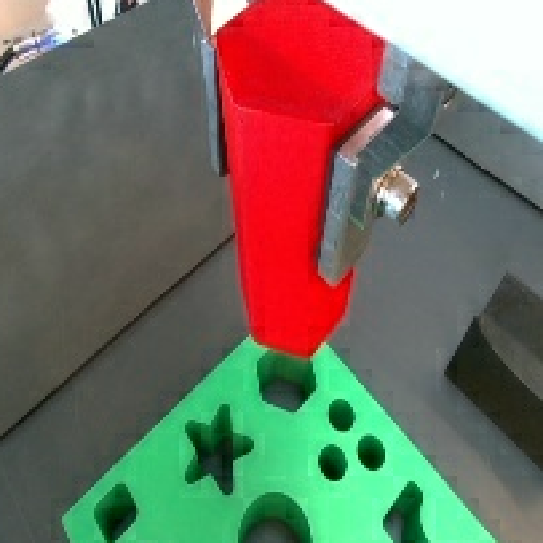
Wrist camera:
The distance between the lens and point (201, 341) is 42.8 cm.
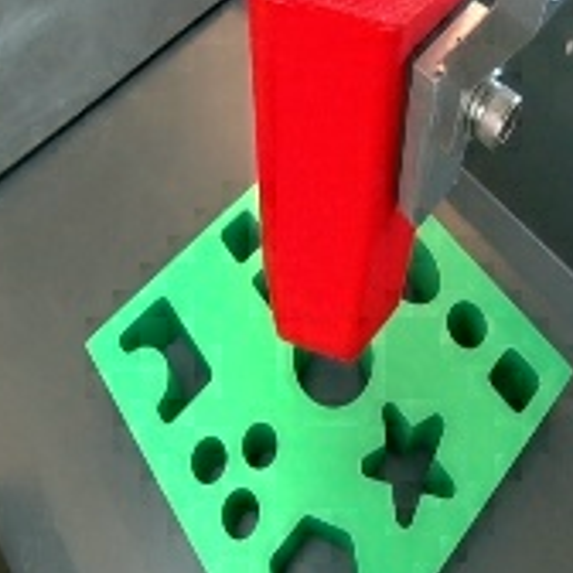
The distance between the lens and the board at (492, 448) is 32.2 cm.
